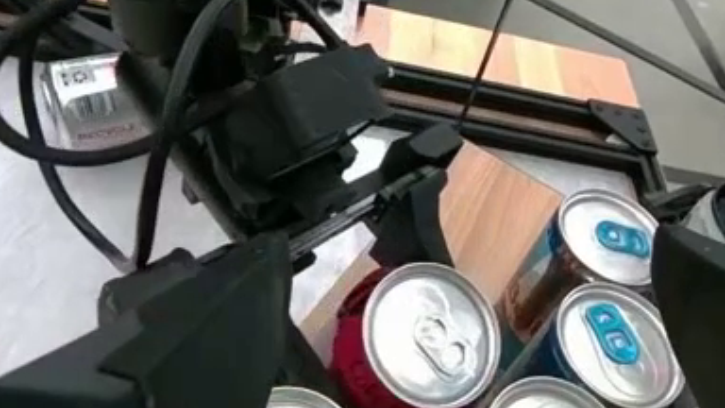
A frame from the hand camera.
1. Please give distance of the point at 231,282 from the point at 476,152.
[A] 394 mm
[B] 106 mm
[C] 204 mm
[D] 758 mm
[A] 394 mm
2. For this image, is the point at 248,337 less than 110 mm away from the camera?
[A] No
[B] Yes
[B] Yes
3. What's the length of the vector from the point at 337,342 to the point at 640,374?
[A] 55 mm
[B] 112 mm
[C] 225 mm
[B] 112 mm
